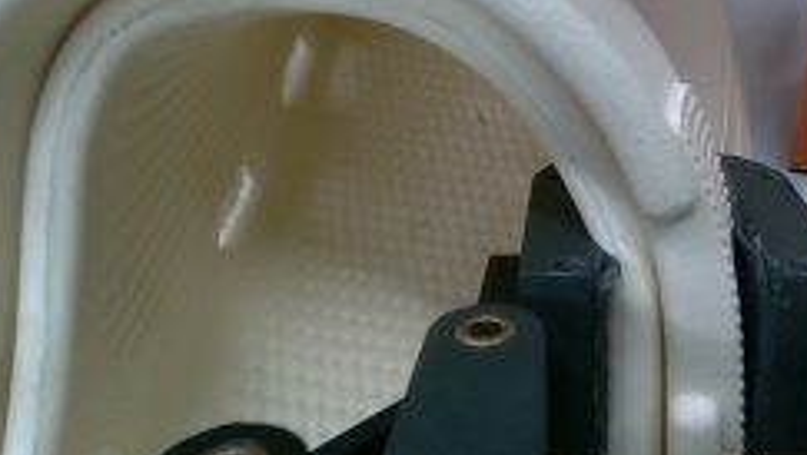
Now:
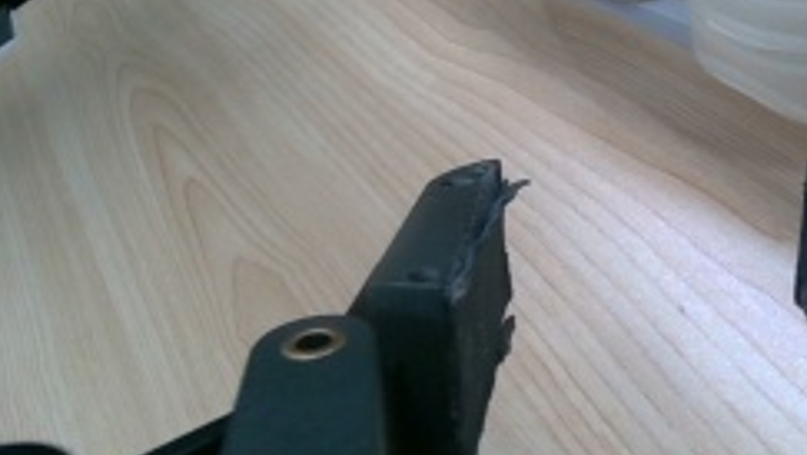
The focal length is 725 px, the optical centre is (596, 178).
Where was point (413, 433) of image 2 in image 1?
on the gripper
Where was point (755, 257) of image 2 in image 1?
hidden
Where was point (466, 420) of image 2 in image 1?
on the gripper
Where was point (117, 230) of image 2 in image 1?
out of view
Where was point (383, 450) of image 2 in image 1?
on the gripper
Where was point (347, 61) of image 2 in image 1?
out of view
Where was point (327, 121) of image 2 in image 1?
out of view
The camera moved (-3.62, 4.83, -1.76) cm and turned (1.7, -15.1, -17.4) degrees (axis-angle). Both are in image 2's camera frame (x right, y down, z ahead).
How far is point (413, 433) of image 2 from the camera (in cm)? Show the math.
In image 1: it moves with the camera, so can't triangulate
Depth by eye ≈ 7.3 cm
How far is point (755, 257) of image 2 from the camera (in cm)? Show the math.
In image 1: hidden, so can't triangulate
Depth by eye ≈ 20.3 cm
